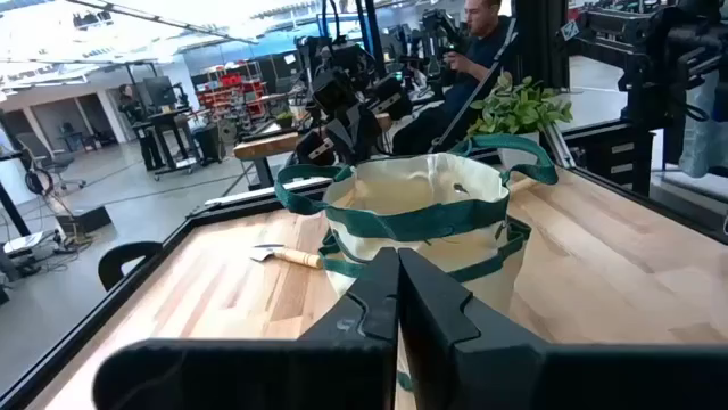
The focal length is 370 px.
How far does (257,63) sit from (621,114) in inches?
179.43

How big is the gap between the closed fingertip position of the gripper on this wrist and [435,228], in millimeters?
113

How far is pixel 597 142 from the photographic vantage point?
79.2 cm

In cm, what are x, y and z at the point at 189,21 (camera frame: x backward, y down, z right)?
(-443.1, -227.4, -214.9)

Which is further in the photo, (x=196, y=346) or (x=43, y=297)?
(x=43, y=297)

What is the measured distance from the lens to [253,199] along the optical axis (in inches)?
33.25

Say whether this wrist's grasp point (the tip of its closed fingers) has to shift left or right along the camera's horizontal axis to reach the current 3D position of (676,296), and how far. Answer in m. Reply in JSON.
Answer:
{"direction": "right", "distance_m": 0.281}

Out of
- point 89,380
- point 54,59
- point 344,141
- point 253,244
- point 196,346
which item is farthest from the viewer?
point 54,59

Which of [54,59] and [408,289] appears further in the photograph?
[54,59]

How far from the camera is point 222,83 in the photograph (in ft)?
15.386

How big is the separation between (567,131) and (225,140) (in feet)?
15.410

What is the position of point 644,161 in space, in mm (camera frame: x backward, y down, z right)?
(-799, -104, 610)

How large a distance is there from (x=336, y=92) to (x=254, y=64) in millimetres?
4619

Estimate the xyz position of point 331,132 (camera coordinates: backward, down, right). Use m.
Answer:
(-0.551, -0.113, -0.052)

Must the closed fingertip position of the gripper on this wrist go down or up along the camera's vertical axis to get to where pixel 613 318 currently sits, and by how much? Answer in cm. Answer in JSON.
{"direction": "down", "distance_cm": 8.2}

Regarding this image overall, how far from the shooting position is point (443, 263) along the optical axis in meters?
0.230

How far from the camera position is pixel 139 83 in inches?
181.27

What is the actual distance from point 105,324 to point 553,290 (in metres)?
0.574

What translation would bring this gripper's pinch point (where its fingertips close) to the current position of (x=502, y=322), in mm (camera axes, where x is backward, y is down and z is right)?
(46, 1, 14)

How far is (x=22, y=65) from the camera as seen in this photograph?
14.097 ft

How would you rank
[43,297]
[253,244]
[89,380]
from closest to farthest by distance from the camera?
[89,380]
[253,244]
[43,297]

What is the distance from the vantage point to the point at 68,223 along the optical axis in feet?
12.284

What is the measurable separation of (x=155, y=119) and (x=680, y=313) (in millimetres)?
5387

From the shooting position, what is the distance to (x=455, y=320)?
0.213ft

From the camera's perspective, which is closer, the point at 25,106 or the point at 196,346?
the point at 196,346

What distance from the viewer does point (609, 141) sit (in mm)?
792

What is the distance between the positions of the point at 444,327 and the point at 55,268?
170.05 inches
